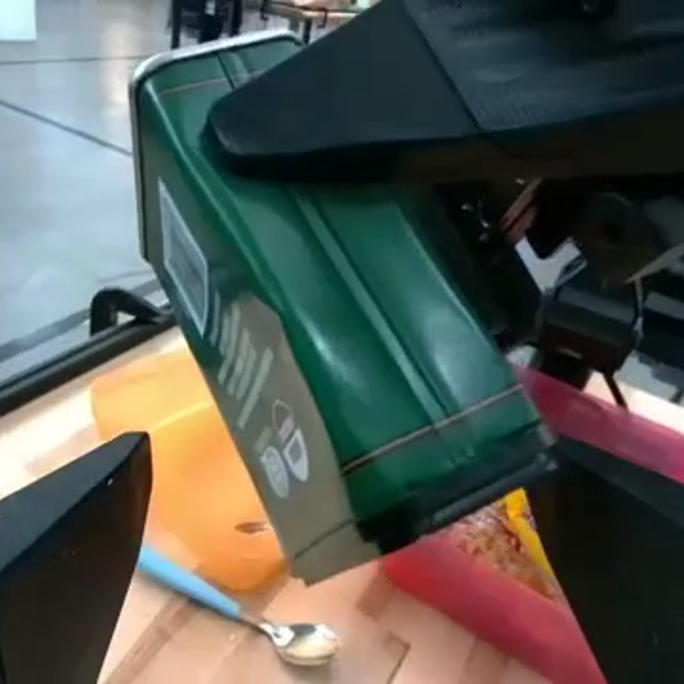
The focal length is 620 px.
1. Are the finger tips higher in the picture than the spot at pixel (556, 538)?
yes
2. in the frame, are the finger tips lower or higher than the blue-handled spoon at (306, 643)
higher
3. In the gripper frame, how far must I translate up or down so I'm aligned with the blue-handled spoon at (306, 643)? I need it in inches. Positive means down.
9.5
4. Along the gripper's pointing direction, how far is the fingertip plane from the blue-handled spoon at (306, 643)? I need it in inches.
7.6
